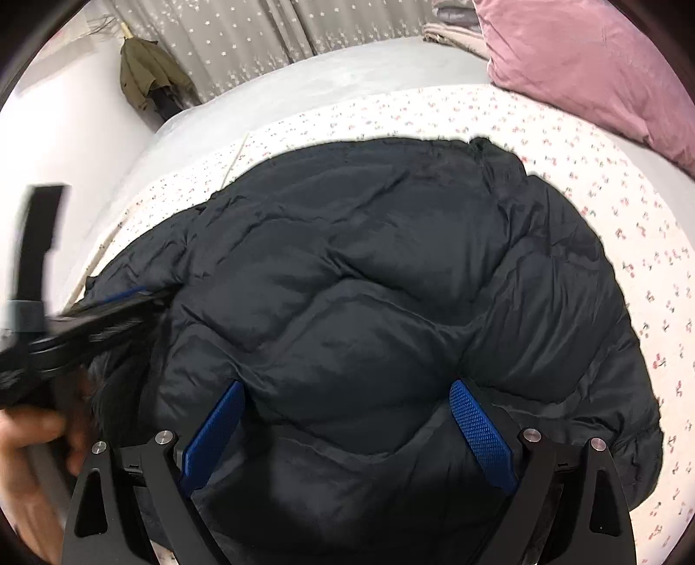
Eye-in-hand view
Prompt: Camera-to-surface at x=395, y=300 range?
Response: Approx. 12.9 cm.

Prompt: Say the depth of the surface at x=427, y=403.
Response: Approx. 12.4 cm.

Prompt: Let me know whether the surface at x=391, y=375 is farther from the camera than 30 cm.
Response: No.

